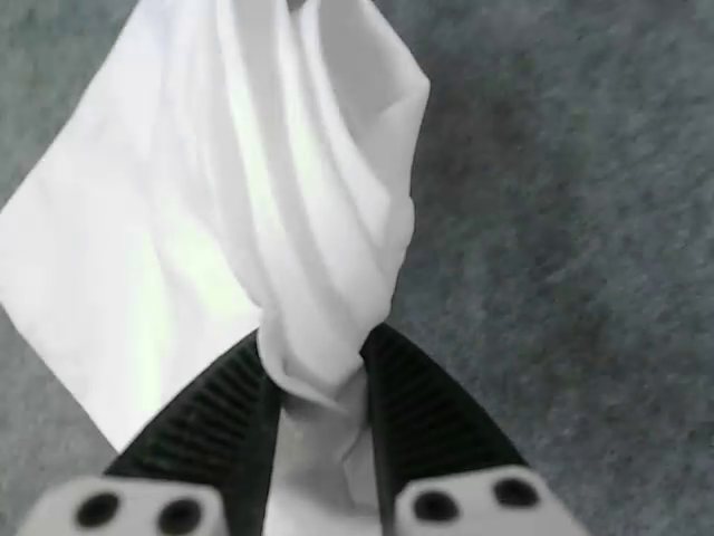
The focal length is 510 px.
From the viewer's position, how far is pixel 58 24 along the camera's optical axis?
0.627 ft

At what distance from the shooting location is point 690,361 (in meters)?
0.19

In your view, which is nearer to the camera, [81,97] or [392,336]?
[392,336]

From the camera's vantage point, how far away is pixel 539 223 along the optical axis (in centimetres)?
18.8

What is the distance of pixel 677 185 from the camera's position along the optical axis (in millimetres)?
184

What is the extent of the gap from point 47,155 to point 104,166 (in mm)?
27

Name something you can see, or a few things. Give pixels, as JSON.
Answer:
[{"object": "white shirt", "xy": [258, 201]}]

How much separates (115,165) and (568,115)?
16.5 cm

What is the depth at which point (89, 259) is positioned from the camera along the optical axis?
0.19m

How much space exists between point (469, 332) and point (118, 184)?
141 millimetres

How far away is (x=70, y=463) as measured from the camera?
21.1 cm

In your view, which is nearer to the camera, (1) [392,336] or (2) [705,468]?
(1) [392,336]

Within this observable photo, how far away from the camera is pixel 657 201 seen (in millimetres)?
185

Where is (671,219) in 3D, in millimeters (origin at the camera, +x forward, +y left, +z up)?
(186, -117, 15)

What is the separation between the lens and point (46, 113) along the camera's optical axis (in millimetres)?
195

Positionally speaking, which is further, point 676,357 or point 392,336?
point 676,357

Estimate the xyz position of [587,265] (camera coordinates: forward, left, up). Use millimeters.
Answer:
(189, -88, -1)

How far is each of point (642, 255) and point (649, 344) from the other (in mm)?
34
